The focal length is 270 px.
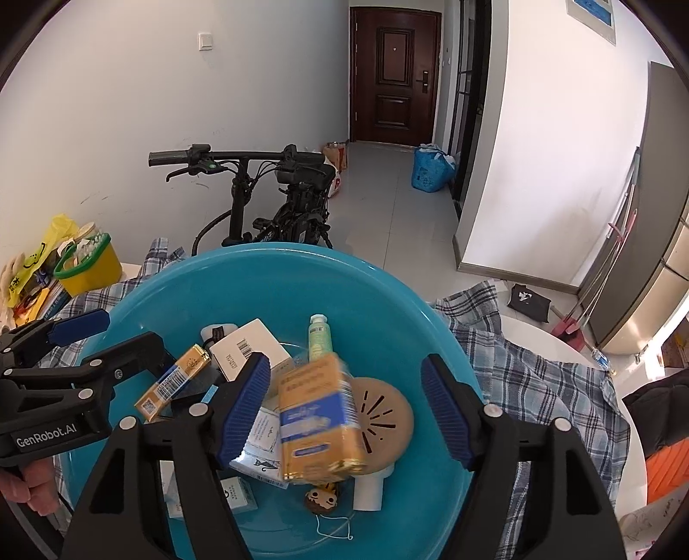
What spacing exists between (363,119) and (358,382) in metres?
3.952

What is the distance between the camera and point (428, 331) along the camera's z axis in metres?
0.192

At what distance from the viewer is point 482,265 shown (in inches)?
56.75

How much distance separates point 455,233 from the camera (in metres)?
1.646

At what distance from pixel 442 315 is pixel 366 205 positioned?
74.38 inches

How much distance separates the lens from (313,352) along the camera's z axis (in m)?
0.240

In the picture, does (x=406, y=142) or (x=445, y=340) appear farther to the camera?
(x=406, y=142)

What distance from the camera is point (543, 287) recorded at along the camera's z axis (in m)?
1.384

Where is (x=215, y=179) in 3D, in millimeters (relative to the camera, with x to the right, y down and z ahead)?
(-601, -512, 1078)

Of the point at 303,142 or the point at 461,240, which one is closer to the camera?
the point at 461,240

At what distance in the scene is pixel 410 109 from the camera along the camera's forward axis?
9.804 feet

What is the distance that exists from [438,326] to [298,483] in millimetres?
153

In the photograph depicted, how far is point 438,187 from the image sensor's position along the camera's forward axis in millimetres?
2254

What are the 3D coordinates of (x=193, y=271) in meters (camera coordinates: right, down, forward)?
(-0.156, -0.017, 0.245)

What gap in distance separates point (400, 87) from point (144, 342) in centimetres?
392.6

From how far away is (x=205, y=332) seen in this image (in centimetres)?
26.3
